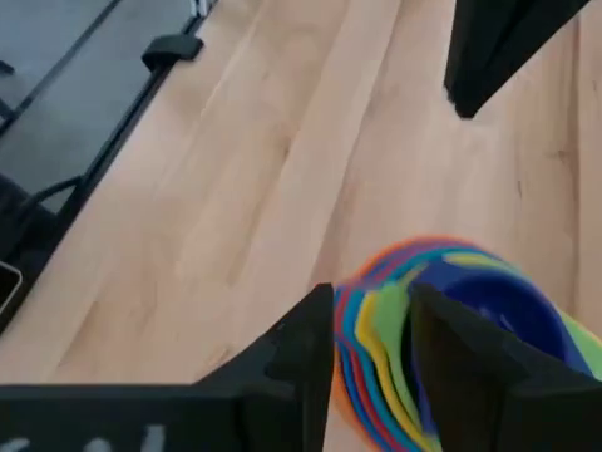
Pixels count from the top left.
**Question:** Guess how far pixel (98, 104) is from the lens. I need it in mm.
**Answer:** The camera is separated from pixel (98, 104) by 1910 millimetres.

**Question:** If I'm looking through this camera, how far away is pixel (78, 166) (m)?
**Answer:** Pixel (78, 166) is at a depth of 0.349 metres.

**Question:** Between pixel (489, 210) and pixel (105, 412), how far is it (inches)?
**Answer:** The Euclidean distance from pixel (105, 412) to pixel (489, 210) measures 9.1 inches.

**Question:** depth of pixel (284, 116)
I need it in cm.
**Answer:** The z-distance from the camera to pixel (284, 116) is 31.5 centimetres.

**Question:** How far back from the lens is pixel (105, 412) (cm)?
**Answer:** Along the camera's viewing axis, pixel (105, 412) is 3.6 centimetres out.

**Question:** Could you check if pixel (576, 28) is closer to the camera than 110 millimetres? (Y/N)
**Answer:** N.

